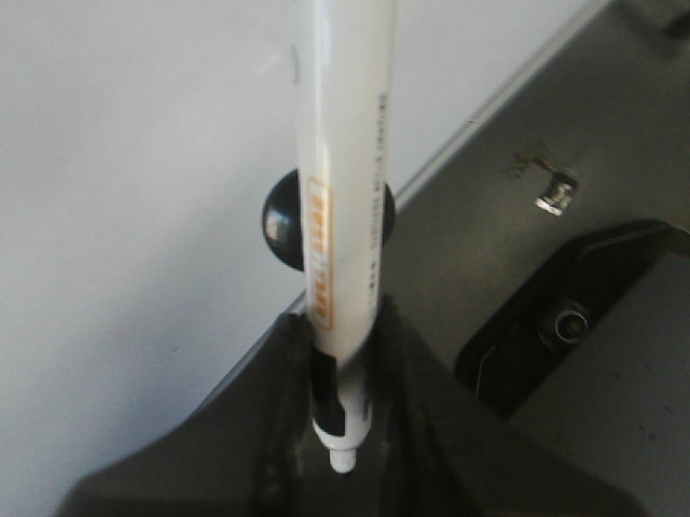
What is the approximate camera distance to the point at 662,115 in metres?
1.01

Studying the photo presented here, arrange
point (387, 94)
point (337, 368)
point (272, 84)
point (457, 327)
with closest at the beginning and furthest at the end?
point (387, 94), point (337, 368), point (272, 84), point (457, 327)

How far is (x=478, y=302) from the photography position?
1016 mm

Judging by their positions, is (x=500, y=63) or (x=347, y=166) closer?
(x=347, y=166)

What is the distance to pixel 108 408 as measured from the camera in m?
0.32

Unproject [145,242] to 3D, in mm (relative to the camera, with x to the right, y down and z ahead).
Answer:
(-103, 4, 273)

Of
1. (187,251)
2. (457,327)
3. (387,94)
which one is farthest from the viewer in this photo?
(457,327)

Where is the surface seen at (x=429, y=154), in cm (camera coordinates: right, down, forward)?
(5.9, -5.6, 37.3)

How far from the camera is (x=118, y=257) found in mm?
269

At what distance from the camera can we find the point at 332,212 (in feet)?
0.30

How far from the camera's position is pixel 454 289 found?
1021 millimetres

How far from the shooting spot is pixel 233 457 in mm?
63

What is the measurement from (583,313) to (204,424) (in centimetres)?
87.0

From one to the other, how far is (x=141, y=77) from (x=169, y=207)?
69mm

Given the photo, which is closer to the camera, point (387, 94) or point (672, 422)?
point (387, 94)

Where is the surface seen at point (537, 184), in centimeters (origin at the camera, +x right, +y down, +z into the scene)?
(36.9, -9.6, 102.2)

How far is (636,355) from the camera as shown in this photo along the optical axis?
0.70 meters

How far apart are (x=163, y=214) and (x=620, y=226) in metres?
0.93

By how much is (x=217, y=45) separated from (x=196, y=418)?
0.650ft

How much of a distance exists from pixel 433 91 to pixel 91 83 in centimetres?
20.3

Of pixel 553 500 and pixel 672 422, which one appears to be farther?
pixel 672 422

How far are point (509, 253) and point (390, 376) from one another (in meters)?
0.97

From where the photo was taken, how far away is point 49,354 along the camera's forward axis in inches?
10.85
